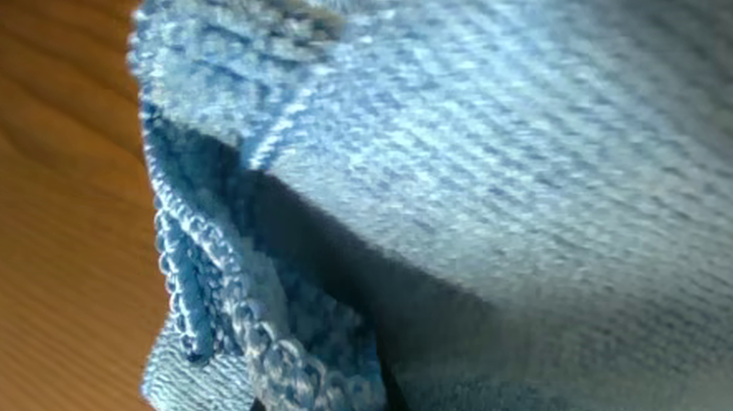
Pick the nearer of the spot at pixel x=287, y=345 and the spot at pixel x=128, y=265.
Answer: the spot at pixel x=287, y=345
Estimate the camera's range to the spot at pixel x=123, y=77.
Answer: 17.3cm
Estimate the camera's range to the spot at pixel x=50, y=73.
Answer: 18.2cm
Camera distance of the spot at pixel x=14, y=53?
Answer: 18.8cm
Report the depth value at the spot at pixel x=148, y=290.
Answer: 16.3cm
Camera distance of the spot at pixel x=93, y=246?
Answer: 17.0cm
